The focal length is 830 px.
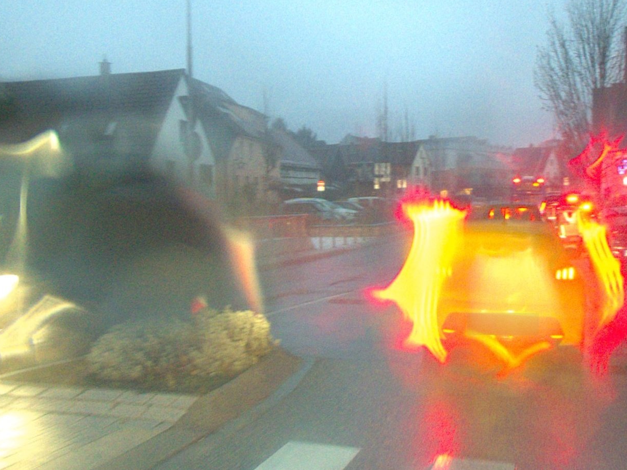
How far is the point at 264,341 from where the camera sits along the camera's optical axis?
7.97 metres

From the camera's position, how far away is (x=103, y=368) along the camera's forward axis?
7.50 metres

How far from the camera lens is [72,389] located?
676 cm

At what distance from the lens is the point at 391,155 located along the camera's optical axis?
1655 inches

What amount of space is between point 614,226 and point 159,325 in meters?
13.7

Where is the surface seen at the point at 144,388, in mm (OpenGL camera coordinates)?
(-1419, -1228, -7038)

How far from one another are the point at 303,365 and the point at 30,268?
10.4ft

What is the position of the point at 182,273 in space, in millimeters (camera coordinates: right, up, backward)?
(-1294, -364, -8281)

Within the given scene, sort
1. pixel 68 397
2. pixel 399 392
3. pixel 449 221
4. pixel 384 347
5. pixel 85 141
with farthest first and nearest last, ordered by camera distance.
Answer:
pixel 85 141, pixel 384 347, pixel 449 221, pixel 399 392, pixel 68 397

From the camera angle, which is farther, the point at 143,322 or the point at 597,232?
the point at 597,232

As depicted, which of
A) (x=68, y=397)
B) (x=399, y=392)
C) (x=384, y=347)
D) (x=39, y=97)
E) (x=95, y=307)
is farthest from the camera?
(x=39, y=97)

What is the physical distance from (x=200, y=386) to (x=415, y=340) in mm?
2312

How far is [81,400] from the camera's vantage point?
21.1 ft

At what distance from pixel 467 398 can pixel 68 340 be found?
14.6ft

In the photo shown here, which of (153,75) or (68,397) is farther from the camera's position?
(153,75)

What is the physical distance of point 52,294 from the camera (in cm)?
903

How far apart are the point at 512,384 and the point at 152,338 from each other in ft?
11.3

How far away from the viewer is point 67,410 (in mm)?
6334

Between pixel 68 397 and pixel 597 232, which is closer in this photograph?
pixel 68 397

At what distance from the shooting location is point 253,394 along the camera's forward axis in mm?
6834

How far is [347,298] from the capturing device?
14.2m

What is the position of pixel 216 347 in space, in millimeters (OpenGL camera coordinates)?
(-922, -1022, -7975)

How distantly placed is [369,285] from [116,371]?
365 inches
